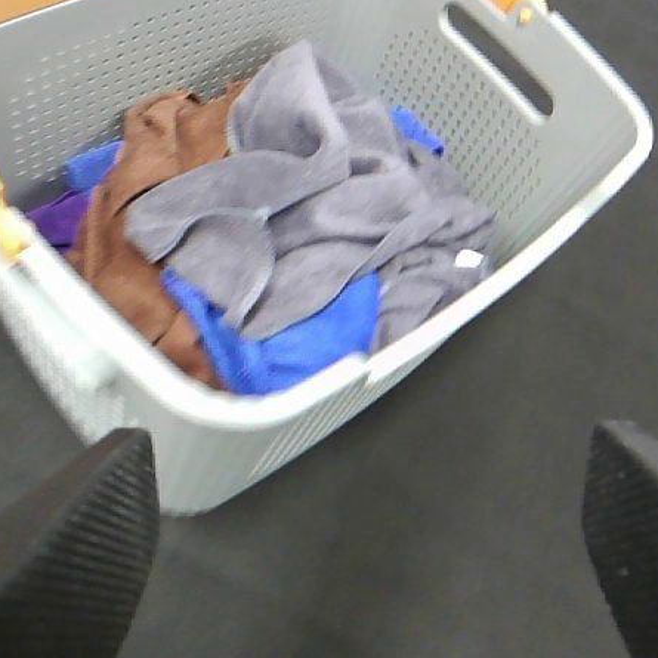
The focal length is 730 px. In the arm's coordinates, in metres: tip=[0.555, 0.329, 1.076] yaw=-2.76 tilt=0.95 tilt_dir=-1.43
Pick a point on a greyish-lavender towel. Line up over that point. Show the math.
Greyish-lavender towel: at (306, 198)
Going straight down, the gripper lands at: (154, 654)
Error right in the image ≈ 0.048 m
Error up in the image ≈ 0.256 m
Image right, in the arm's axes = (cos(yaw), sin(yaw)) = (cos(-2.76), sin(-2.76)) = (-0.928, -0.372)
Image up, in the arm's axes = (-sin(yaw), cos(yaw)) = (0.372, -0.928)
Move = error right · image right + error up · image up = 0.048 · (-0.928, -0.372) + 0.256 · (0.372, -0.928) = (0.051, -0.255) m
Goal = tip + move = (0.555, 0.329) + (0.051, -0.255) = (0.606, 0.074) m
Length of the move = √(0.051² + (-0.255)²) = 0.260 m
Lined up already (within 0.02 m)? 0.260 ≥ 0.02, so no
